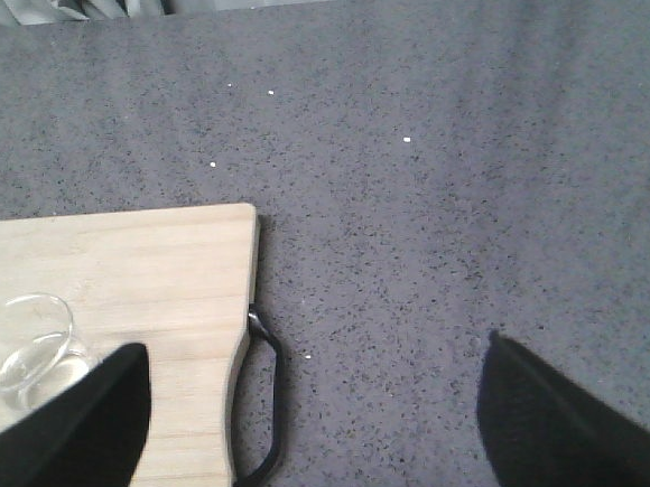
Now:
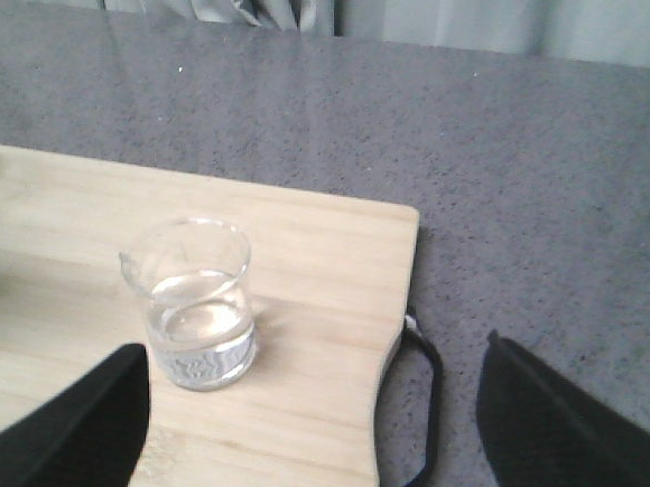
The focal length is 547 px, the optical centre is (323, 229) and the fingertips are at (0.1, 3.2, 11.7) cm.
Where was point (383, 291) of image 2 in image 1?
[227, 297]
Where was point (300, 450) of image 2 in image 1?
[163, 468]
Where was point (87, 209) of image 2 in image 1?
out of view
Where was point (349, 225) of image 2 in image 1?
[191, 237]
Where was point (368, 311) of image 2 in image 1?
[214, 321]
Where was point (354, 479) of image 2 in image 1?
[211, 480]
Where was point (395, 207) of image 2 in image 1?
[233, 207]
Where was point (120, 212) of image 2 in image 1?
out of view
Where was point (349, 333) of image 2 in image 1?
[198, 347]
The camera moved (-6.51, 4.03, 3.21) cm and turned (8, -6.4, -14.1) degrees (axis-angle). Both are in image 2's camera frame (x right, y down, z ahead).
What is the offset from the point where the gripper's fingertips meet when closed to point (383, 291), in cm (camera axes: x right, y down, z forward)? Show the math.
In image 1: (227, 297)
Lens distortion: small
Corrected for the turn = (227, 297) rotated by (-8, 6.4, 14.1) degrees = (264, 356)
Parallax in x = 264 - 383 = -119 px
Pixels from centre = 264 - 323 = -59 px
Depth = (focal length * move right - pixels from centre * move ahead) / parallax = (547 * (-6.51) - (-59) * 3.21) / (-119) = (-3560.97 - (-189.39)) / (-119) = -3371.58 / (-119) = 28.3 cm
Right of the camera = (x - centre x) * depth / focal length = (383 - 323) * 28.3 / 547 = 3.1 cm
Down from the camera = (y - centre y) * depth / focal length = (291 - 229) * 28.3 / 547 = 3.2 cm
Offset = (right, down, depth) - fingertips = (3.1, 3.2, 28.3) - (0.1, 3.2, 11.7) = (3.0, 0.0, 16.6) cm
Between the fingers? no
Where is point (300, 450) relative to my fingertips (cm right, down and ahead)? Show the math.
In image 1: (163, 468)
Lens distortion: small
Corrected for the turn = (163, 468) rotated by (-8, 6.4, 14.1) degrees = (154, 513)
Parallax in x = 154 - 300 = -146 px
Pixels from centre = 154 - 323 = -169 px
Depth = (focal length * move right - pixels from centre * move ahead) / parallax = (547 * (-6.51) - (-169) * 3.21) / (-146) = (-3560.97 - (-542.49)) / (-146) = -3018.48 / (-146) = 20.7 cm
Right of the camera = (x - centre x) * depth / focal length = (300 - 323) * 20.7 / 547 = -0.9 cm
Down from the camera = (y - centre y) * depth / focal length = (450 - 229) * 20.7 / 547 = 8.4 cm
Offset = (right, down, depth) - fingertips = (-0.9, 8.4, 20.7) - (0.1, 3.2, 11.7) = (-1.0, 5.2, 9.0) cm
Between the fingers? no
